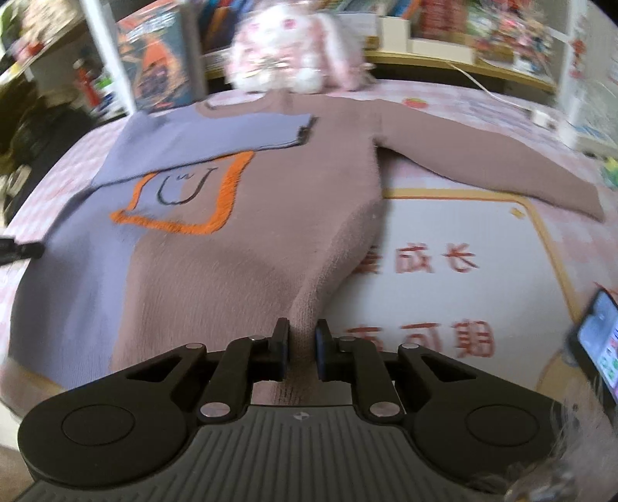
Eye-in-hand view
depth to pixel (244, 36): 36.2 centimetres
pixel (307, 380) range from camera: 12.9 centimetres
pixel (394, 286) rearward offset from pixel (398, 439): 13.8 centimetres
pixel (422, 206) z distance from camera: 22.4 centimetres
lens-to-pixel (223, 289) distance: 17.8 centimetres
